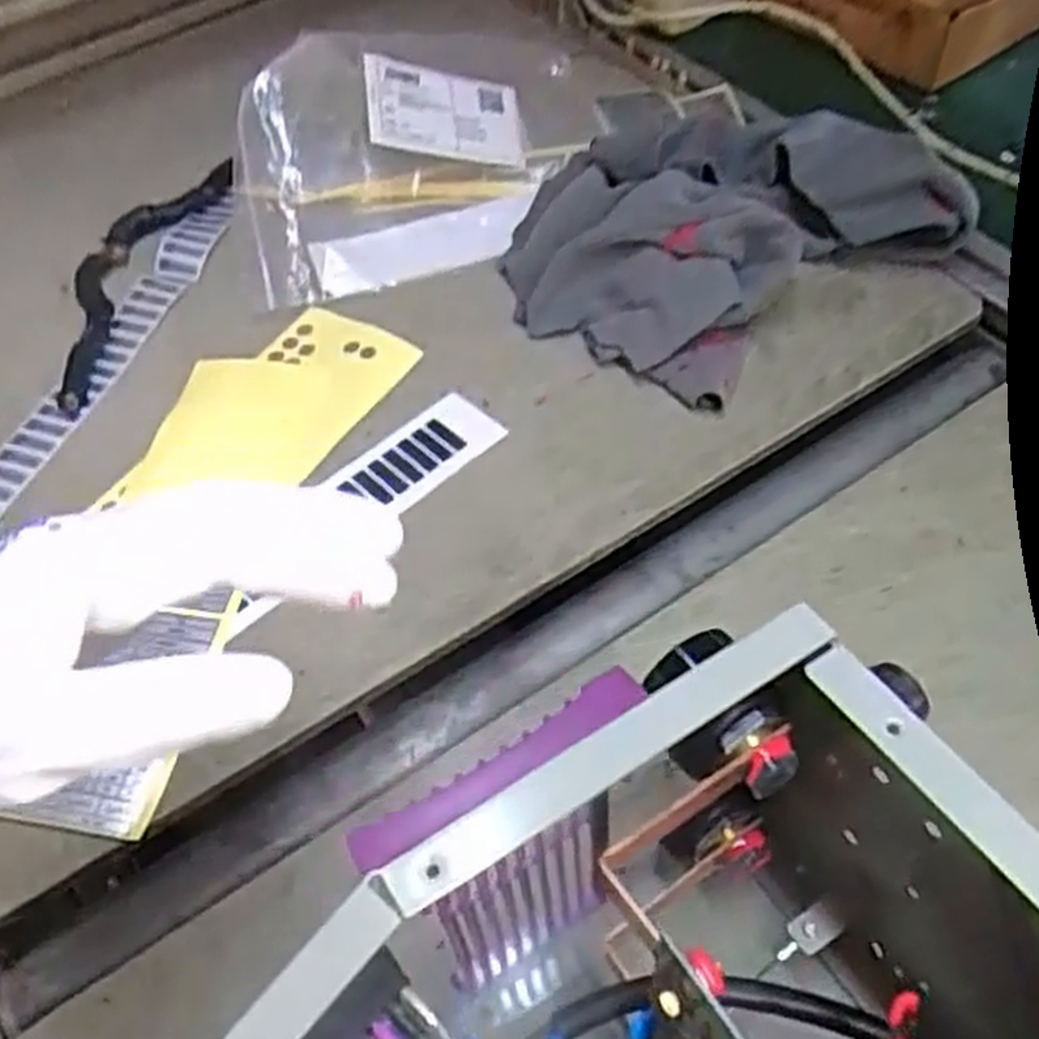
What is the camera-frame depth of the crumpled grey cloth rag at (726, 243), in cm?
60.9
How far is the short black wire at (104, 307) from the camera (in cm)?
63.7
